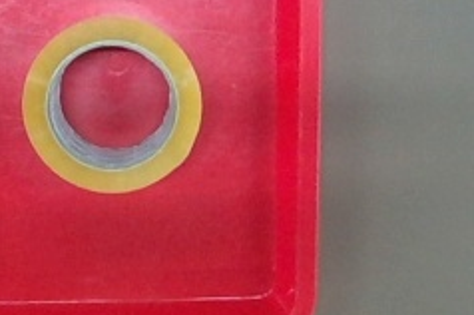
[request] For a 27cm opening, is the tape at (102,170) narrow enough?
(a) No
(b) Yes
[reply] (b)
